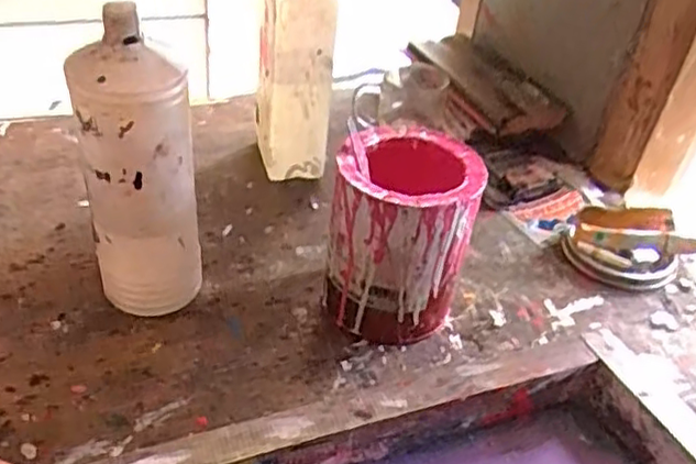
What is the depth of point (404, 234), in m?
0.528
